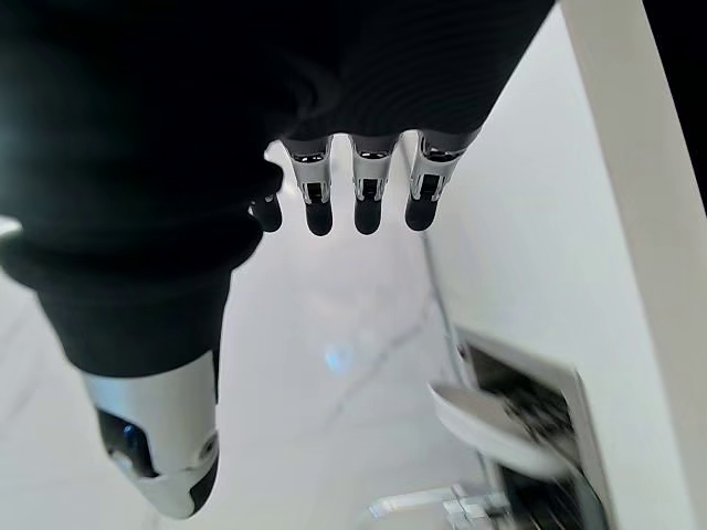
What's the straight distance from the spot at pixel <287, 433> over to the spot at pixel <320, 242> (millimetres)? 443 mm.
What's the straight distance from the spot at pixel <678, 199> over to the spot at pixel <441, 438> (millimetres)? 693 mm.
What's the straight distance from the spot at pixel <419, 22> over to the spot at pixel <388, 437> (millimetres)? 826 mm.
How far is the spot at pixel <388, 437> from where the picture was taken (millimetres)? 781 mm.
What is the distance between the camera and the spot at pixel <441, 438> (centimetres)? 76.7 cm.
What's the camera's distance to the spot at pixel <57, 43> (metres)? 0.041 m.
